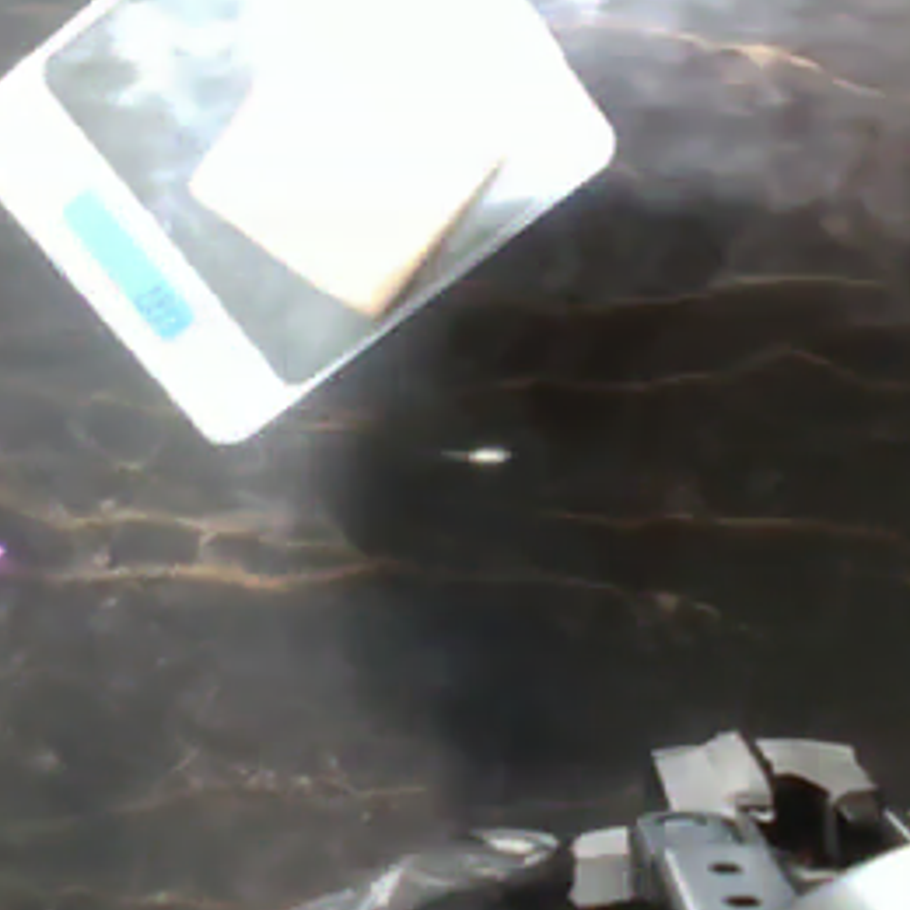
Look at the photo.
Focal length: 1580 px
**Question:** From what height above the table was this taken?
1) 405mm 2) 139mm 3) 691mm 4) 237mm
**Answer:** 1)

